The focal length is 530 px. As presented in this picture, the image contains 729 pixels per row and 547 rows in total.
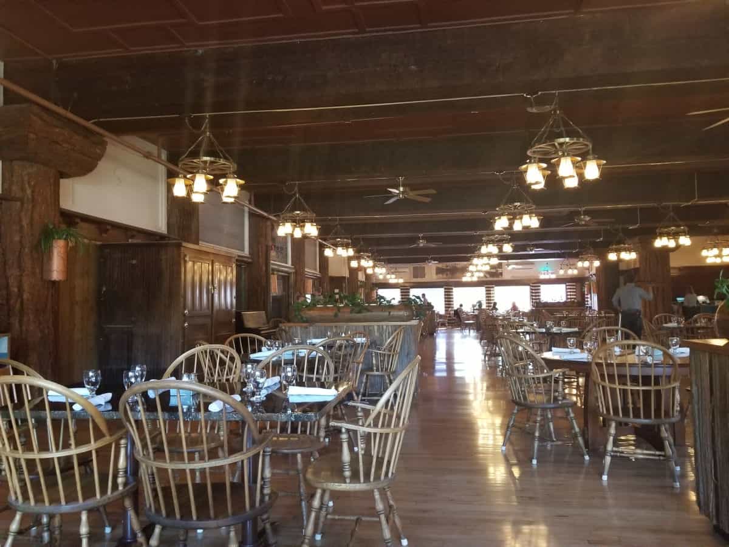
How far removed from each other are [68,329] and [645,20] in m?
6.91

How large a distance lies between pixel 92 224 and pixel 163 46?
3.18m

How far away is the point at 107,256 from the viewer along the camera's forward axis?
721 cm

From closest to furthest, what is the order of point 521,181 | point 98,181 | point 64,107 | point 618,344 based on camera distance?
point 618,344 < point 64,107 < point 98,181 < point 521,181

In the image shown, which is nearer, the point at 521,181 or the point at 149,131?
the point at 149,131

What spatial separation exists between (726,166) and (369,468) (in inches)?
340

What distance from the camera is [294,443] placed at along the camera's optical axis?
2867mm

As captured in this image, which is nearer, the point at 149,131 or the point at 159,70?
the point at 159,70

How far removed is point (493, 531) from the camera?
2732 millimetres

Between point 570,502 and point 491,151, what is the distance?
5438 mm

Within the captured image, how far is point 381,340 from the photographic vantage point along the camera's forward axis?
686cm

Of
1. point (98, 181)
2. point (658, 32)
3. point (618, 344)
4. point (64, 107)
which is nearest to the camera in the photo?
point (618, 344)

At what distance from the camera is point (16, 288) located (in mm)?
4914

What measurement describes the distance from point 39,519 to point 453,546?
2.17 m

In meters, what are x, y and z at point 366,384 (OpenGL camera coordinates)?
(0.02, -1.40, -6.75)

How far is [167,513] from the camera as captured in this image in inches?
79.1

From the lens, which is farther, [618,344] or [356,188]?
[356,188]

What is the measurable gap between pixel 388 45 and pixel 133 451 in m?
3.69

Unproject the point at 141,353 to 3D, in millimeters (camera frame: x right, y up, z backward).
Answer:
(-3035, -1086, -7262)

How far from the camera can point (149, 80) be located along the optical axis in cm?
491

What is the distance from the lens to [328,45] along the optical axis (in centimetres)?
467

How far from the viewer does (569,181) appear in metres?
4.29

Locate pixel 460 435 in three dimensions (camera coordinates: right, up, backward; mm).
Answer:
(833, -1410, -4652)
